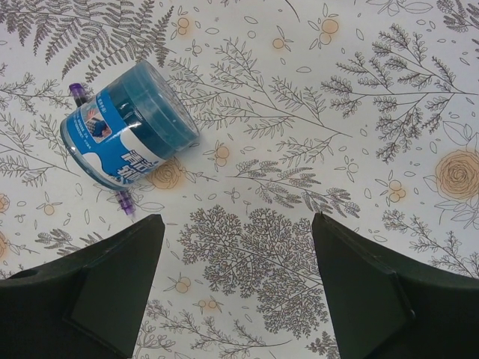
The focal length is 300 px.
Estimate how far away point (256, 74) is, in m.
0.236
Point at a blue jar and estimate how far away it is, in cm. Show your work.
Location: (135, 125)
Edge pixels: (99, 92), (155, 168)
Span in the image = sqrt((155 - 99)^2 + (168 - 92)^2) = 94 px
Actual span: about 6.0 cm
Distance = focal length * actual span / span in the image = 300 * 6.0 / 94 = 19.1 cm
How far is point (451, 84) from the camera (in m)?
0.228
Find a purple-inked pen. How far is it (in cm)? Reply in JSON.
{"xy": [77, 90], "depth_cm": 23.8}
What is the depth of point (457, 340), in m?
0.055
